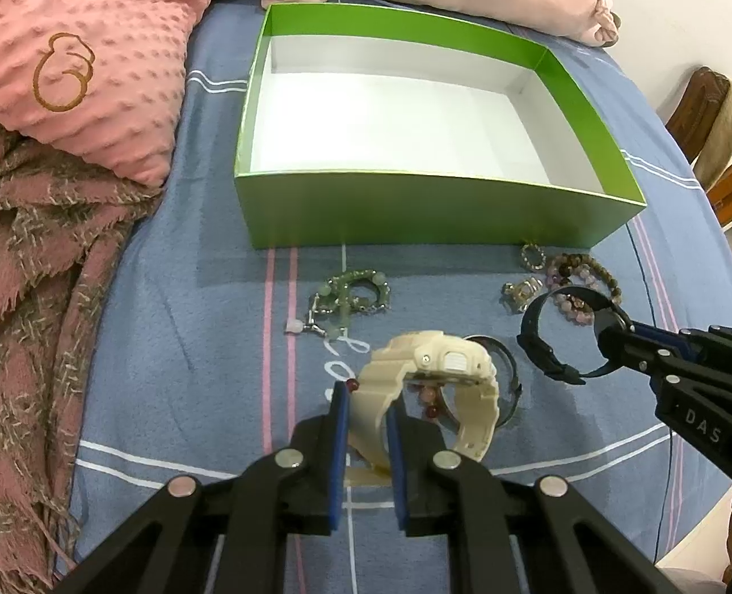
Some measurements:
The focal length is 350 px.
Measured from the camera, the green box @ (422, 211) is 193 mm away.
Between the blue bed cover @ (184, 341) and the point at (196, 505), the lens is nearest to the point at (196, 505).
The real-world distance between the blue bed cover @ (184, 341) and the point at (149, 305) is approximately 35 mm.
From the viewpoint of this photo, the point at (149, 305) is 188 mm away.
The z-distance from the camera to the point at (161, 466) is 158 mm.
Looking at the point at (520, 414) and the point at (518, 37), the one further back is the point at (518, 37).
